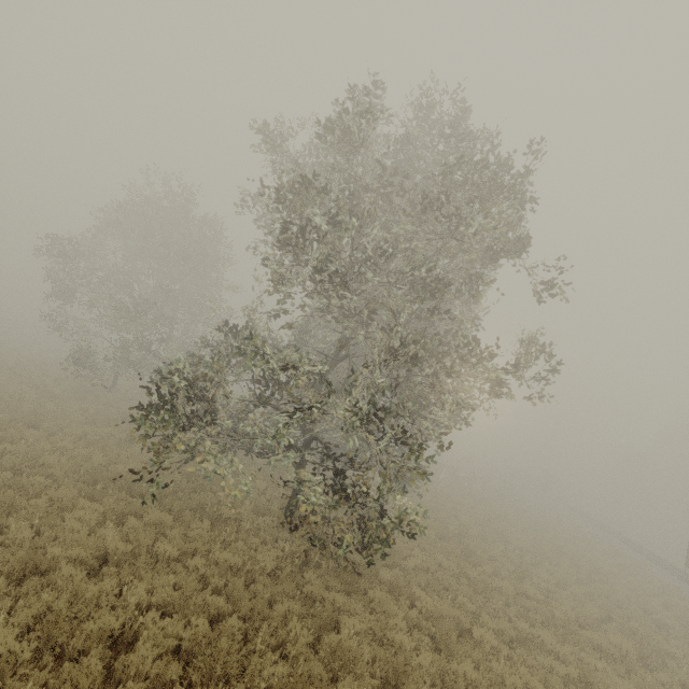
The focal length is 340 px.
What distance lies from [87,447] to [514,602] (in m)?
17.3

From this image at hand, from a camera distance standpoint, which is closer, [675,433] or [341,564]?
[341,564]

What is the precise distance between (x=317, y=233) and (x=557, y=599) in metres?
17.1

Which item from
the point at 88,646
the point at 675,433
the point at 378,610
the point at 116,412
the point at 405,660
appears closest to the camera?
the point at 88,646

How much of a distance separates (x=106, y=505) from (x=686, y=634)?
908 inches

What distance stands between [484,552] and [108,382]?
95.1ft

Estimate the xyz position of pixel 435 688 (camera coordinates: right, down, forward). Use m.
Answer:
(1.81, 6.83, 6.84)

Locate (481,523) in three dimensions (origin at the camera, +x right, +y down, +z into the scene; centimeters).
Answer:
(885, 1155, 2220)

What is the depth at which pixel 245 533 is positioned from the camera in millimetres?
10445

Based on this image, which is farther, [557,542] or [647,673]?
[557,542]

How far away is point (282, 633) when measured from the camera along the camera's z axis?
709 cm

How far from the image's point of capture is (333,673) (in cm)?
663

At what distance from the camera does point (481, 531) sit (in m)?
19.8

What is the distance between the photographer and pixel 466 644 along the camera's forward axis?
341 inches

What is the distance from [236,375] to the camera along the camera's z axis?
39.5 feet

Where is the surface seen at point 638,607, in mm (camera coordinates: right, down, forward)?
(13635, 12189, 15953)

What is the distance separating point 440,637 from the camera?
872cm

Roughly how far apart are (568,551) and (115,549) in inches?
989

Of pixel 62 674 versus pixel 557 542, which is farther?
pixel 557 542

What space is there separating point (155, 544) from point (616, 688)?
12.1 metres

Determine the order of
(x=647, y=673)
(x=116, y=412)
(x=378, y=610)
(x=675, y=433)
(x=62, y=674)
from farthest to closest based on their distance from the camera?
(x=675, y=433) > (x=116, y=412) > (x=647, y=673) > (x=378, y=610) > (x=62, y=674)

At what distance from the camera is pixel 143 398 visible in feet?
86.1
